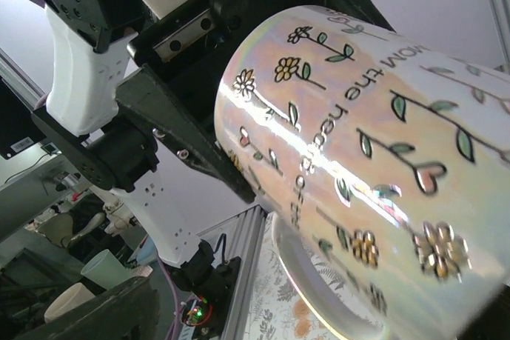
Input: What's the camera's distance to the mug (mm)? Just the number.
Output: 75
Input: How far is the mug laterally from where the fingertips are (mm)? Just the number. Use signs: + is right.
Output: 26
